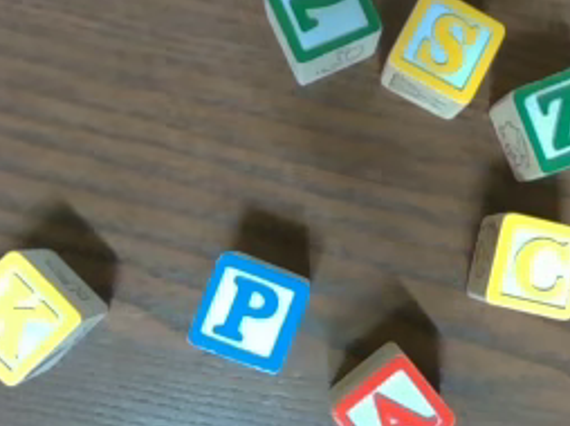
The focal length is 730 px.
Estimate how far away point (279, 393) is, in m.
0.25
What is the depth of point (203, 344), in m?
0.22
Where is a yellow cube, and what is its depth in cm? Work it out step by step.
Pixel: (528, 263)
Edge pixels: (518, 310), (539, 221)
Span in the image = sqrt((539 - 518)^2 + (310 - 221)^2) = 91 px
Physical span ≈ 3.0 cm
Distance from the camera = focal length * physical span / span in the image = 730 * 3.0 / 91 = 24.1 cm
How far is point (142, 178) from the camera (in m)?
0.25
